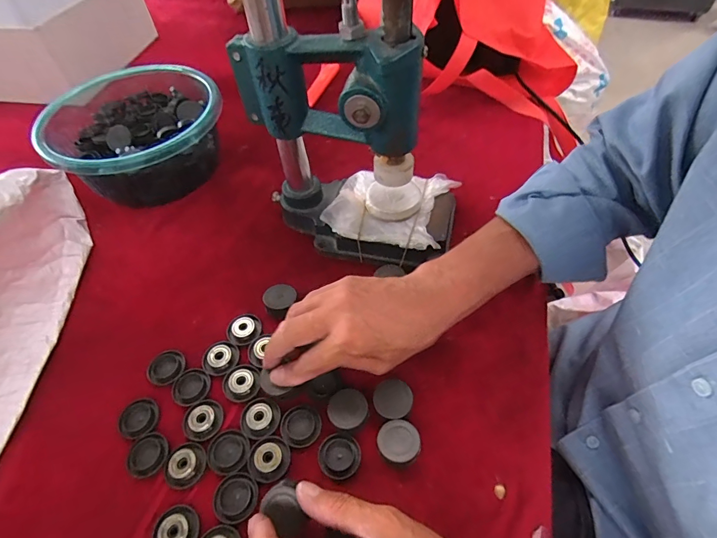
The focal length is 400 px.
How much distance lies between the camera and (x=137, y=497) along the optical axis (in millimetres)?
306

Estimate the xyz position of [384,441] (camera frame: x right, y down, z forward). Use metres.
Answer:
(0.020, 0.133, 0.309)

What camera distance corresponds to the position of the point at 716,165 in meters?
0.249

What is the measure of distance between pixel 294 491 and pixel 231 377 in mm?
122

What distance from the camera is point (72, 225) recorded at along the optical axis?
444 mm

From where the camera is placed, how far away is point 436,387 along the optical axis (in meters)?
0.341

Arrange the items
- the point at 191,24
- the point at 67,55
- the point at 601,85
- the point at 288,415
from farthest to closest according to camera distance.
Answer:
the point at 601,85 > the point at 191,24 > the point at 67,55 > the point at 288,415

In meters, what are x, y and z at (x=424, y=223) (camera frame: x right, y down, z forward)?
(0.070, -0.048, 0.423)

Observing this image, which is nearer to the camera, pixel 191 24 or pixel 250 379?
pixel 250 379

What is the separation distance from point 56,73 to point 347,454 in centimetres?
85.4

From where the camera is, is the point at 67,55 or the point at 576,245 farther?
the point at 67,55

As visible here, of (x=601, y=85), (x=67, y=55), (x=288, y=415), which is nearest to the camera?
(x=288, y=415)

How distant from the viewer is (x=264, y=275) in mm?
425

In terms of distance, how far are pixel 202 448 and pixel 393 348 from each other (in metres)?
0.177

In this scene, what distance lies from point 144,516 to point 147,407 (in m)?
0.084

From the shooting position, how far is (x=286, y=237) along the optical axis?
0.467 metres

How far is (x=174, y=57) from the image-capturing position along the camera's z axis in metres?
0.833

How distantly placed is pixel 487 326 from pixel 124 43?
80.7cm

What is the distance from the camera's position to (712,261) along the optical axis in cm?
25.4

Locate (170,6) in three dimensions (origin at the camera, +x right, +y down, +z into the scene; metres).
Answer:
(-0.437, -0.610, 0.928)

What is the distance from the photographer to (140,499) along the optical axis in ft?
1.001

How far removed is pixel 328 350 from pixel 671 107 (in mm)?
303
